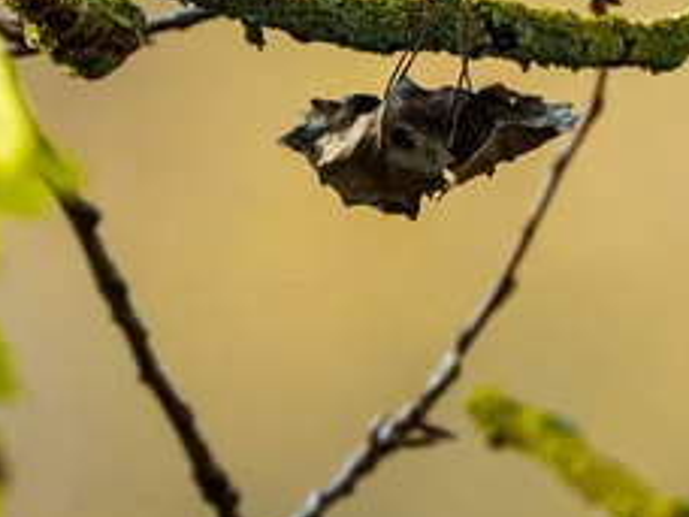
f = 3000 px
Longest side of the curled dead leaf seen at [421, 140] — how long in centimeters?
9 cm

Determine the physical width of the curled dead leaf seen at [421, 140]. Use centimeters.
4 cm

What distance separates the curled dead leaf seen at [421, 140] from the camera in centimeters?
96 cm

